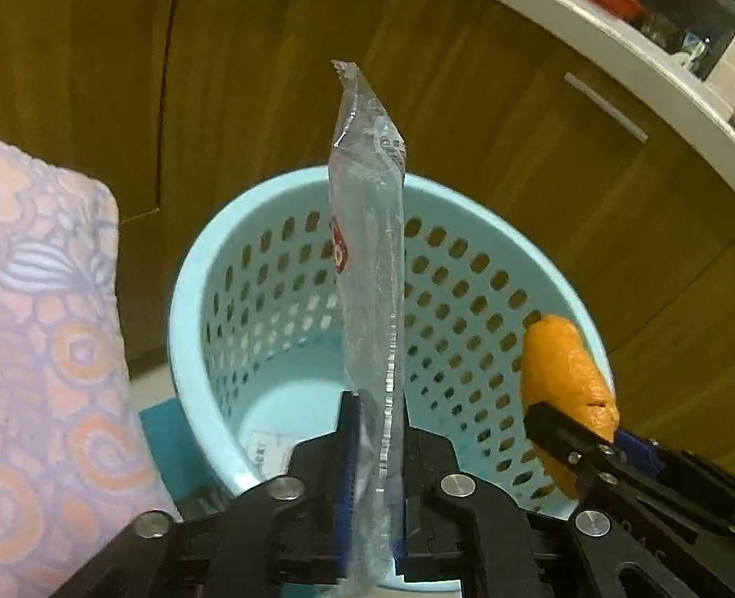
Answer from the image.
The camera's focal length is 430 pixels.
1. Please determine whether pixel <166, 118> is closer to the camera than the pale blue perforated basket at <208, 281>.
no
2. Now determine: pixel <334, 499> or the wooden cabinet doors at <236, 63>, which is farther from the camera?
Looks like the wooden cabinet doors at <236, 63>.
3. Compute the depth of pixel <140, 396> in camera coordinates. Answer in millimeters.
I'd estimate 713 mm.
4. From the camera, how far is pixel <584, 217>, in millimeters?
That's 558 mm.
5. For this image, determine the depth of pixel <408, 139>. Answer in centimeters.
Approximately 74.4 cm.
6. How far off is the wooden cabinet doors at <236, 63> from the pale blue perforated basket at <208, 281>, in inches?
Looks like 13.1 in.
